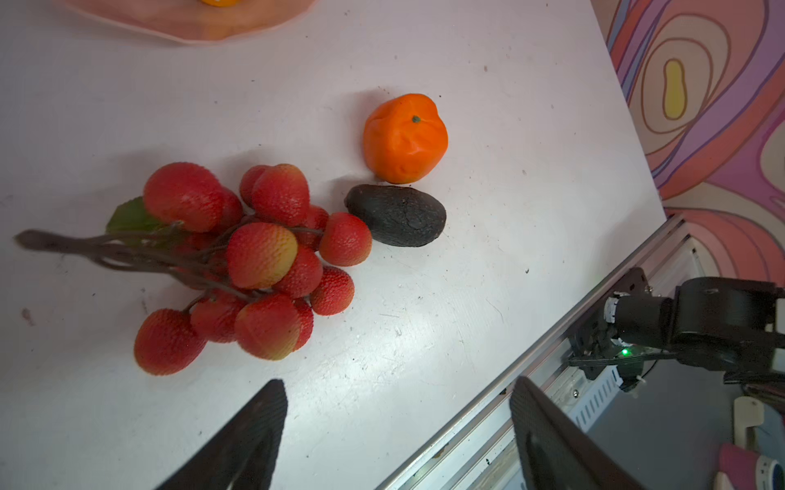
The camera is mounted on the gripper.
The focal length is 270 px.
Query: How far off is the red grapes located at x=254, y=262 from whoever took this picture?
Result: Approximately 15.2 cm.
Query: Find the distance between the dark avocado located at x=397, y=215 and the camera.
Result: Approximately 23.2 cm.
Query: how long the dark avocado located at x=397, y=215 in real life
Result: Approximately 8.8 cm.
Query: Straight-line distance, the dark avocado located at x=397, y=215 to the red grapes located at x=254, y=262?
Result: Approximately 11.8 cm.
